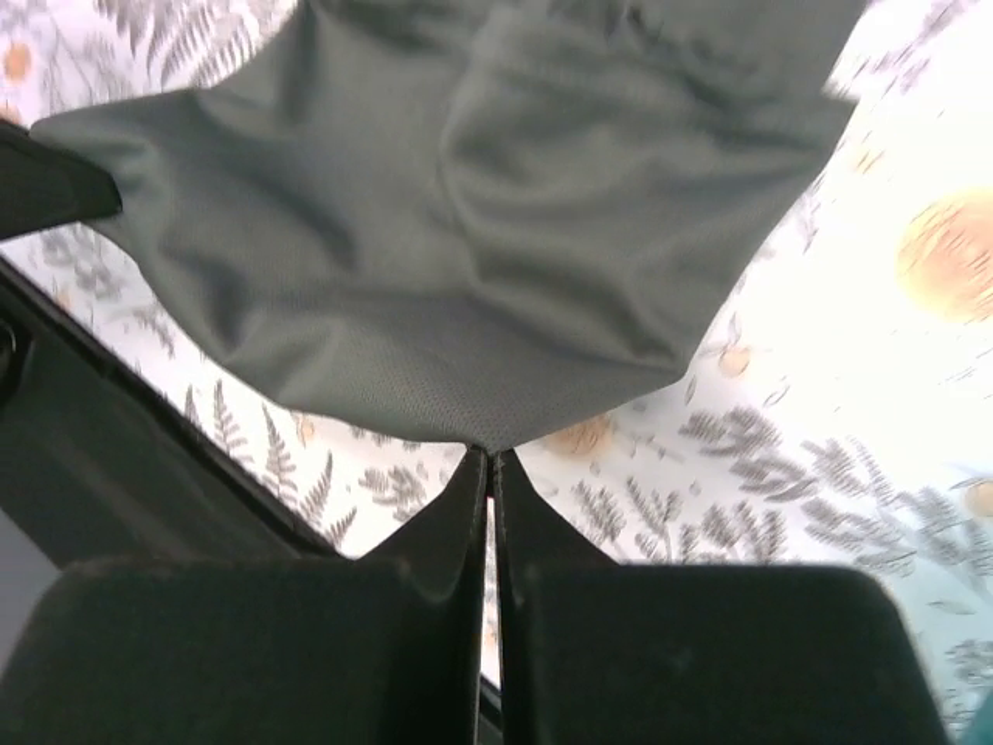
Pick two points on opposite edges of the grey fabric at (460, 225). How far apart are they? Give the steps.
Real span ~ 22.7 cm
Edges: (96, 225), (775, 225)
Span in the image = 775 - 96 = 679 px
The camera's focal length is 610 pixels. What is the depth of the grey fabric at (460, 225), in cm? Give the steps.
Distance = focal length * real span / span in the image = 610 * 22.7 / 679 = 20.4 cm
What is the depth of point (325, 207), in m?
0.232
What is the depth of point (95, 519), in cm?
34.0
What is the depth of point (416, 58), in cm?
23.7
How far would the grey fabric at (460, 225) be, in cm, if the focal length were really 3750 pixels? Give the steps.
Distance = focal length * real span / span in the image = 3750 * 22.7 / 679 = 125.4 cm
